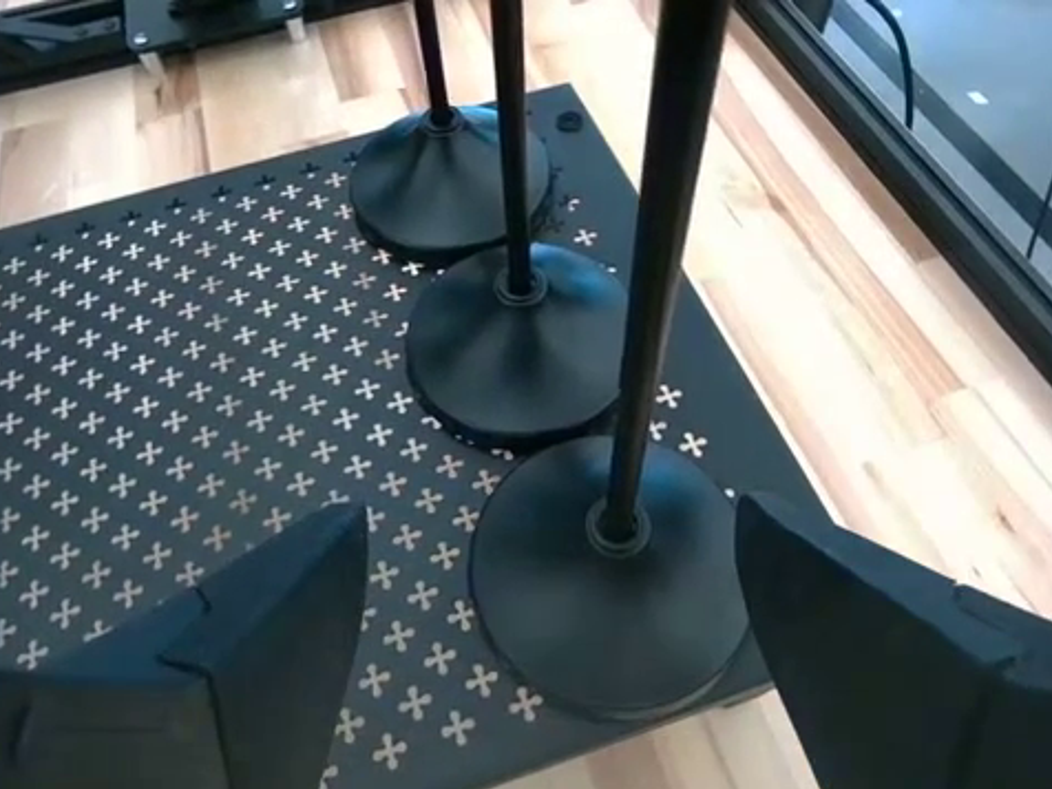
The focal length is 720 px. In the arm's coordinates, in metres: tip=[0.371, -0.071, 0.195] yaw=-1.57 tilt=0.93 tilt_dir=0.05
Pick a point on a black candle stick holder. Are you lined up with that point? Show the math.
Black candle stick holder: at (520, 312)
Going straight down, the gripper lands at: (558, 635)
Offset right in the image ≈ -0.007 m
Offset up in the image ≈ 0.084 m
Image right, in the arm's axes = (cos(yaw), sin(yaw)) = (cos(-1.57), sin(-1.57)) = (0.001, -1.000)
Image up, in the arm's axes = (-sin(yaw), cos(yaw)) = (1.000, 0.001)
Move = offset right · image right + offset up · image up = -0.007 · (0.001, -1.000) + 0.084 · (1.000, 0.001) = (0.084, 0.007) m
Goal = tip + move = (0.371, -0.071) + (0.084, 0.007) = (0.455, -0.064) m
Distance to move = √(0.084² + 0.007²) = 0.084 m
Lined up (within 0.02 m)? 0.084 ≥ 0.02, so no
